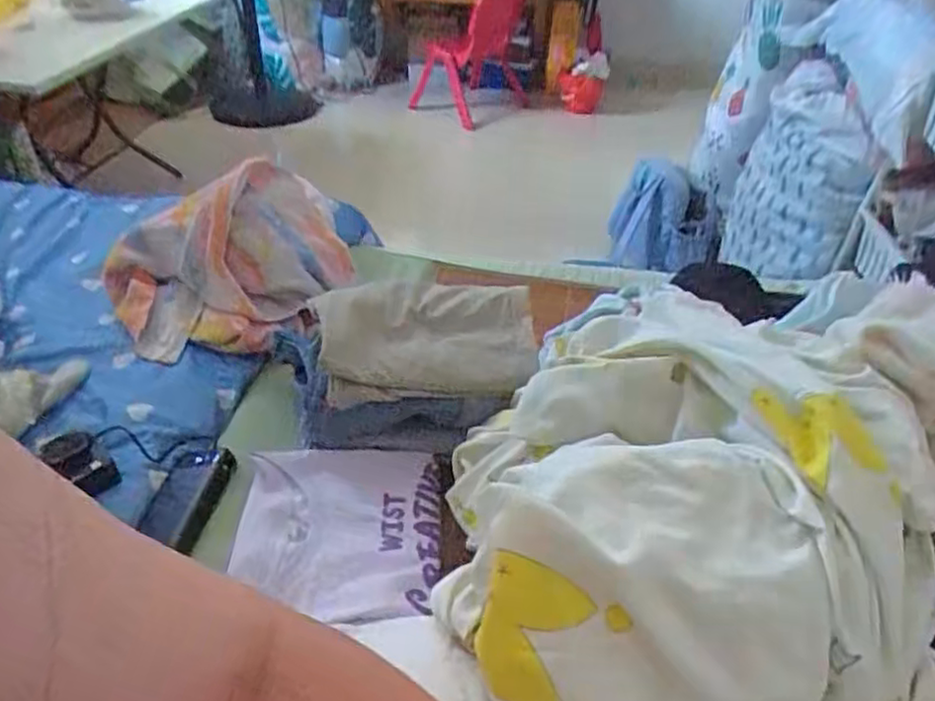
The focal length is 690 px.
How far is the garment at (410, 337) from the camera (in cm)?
83.3
